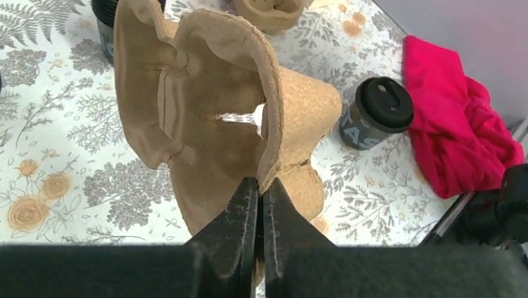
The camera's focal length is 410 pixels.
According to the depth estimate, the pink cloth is 66.1cm from the camera.
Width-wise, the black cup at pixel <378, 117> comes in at 11.2cm.
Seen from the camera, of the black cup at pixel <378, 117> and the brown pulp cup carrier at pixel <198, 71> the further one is the black cup.
